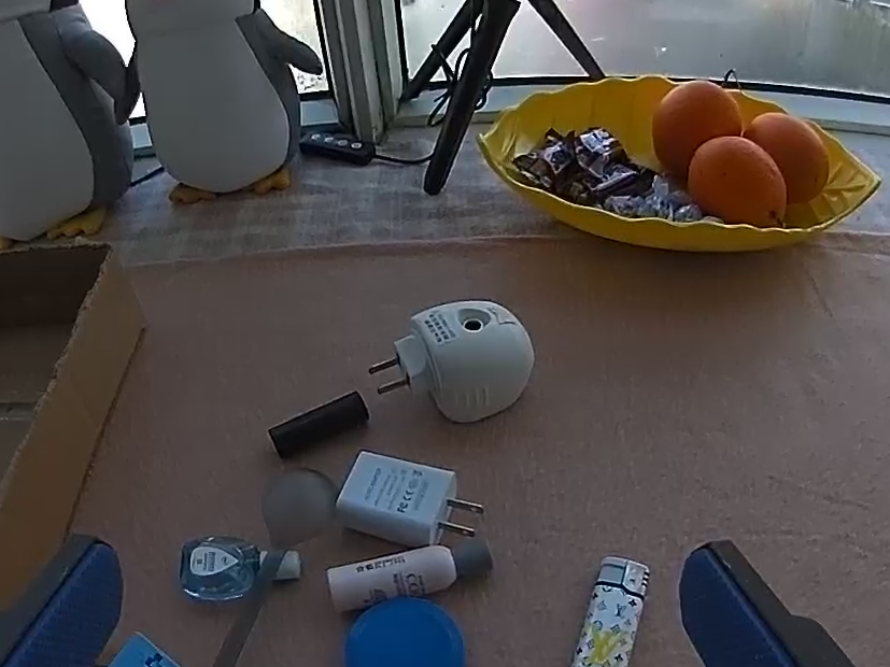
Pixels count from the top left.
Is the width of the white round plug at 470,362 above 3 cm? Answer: Yes
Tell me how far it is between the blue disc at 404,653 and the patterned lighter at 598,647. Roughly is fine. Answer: 8 cm
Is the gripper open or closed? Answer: It's open.
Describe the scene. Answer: Small items, including a plug-in device, a charger, a lighter and little bottles, are scattered on a pinkish-brown cloth between two dark blue gripper fingers. A cardboard box sits on the left. Behind them, near a window, are two penguin plush toys, a black tripod and a yellow bowl of oranges and wrapped candies.
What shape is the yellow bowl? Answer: It's shaped like a long leaf with a pointed end.
